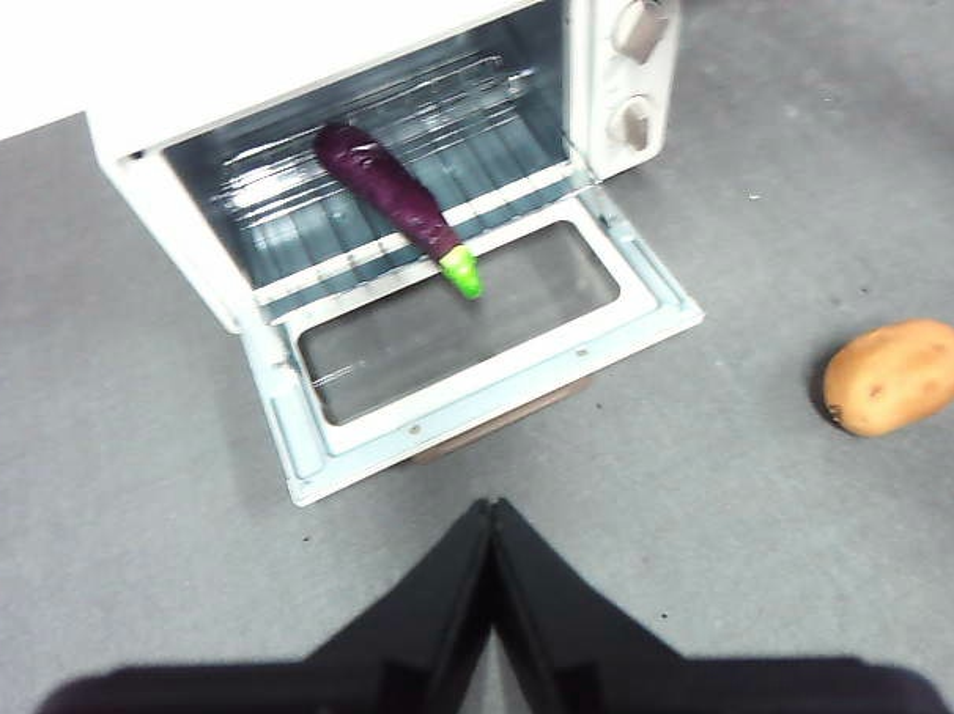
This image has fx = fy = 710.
What is the vertical displacement of the oven from the gripper axis in the gripper frame? I need it in inches. Positive means up. 4.0
gripper to the eggplant move?? left right up down fwd back
I need it in inches. Positive means right and up and forward. -2.5, 0.7, 14.5
Need the left-right offset of the potato wrt the fingertips. I need it in inches. Count right as positive. 9.6
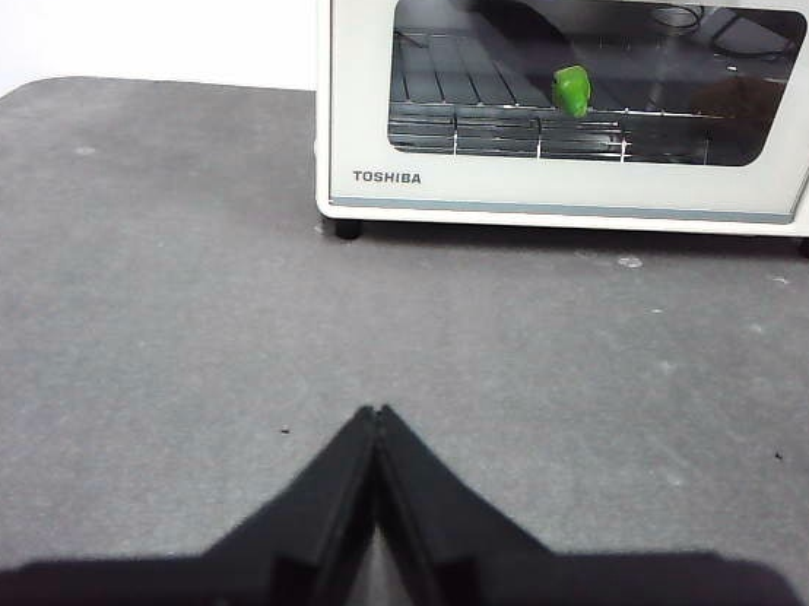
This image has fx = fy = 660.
What is the vertical displacement of the oven from the gripper axis in the gripper frame? I need it in inches. Count up as positive. 1.9
Need the left-right offset of the oven wrt the fingertips. I need it in inches. Positive means right. 4.3
